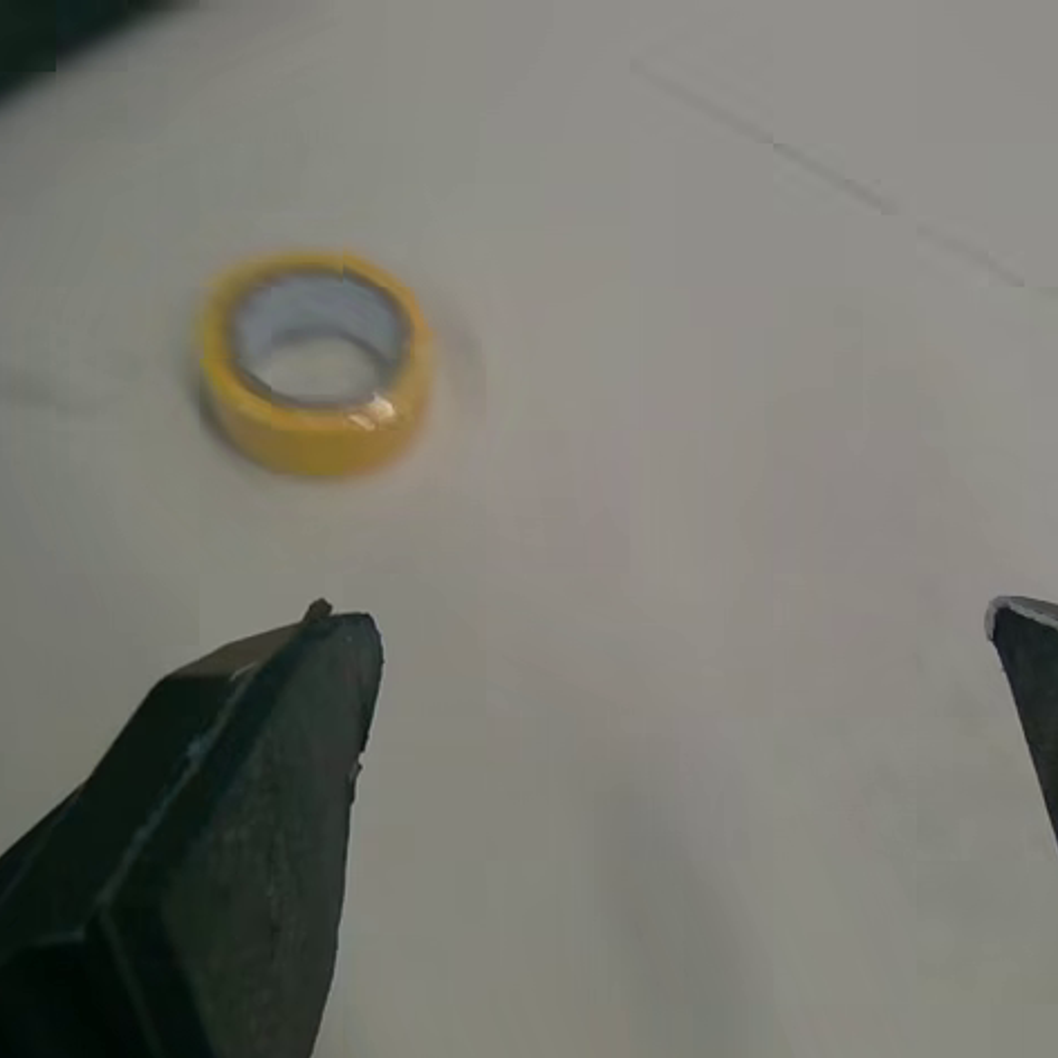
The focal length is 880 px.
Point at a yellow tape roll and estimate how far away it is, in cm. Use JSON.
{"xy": [279, 301], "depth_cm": 18.6}
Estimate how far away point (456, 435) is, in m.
0.19
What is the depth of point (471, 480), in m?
0.18
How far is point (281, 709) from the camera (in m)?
0.07
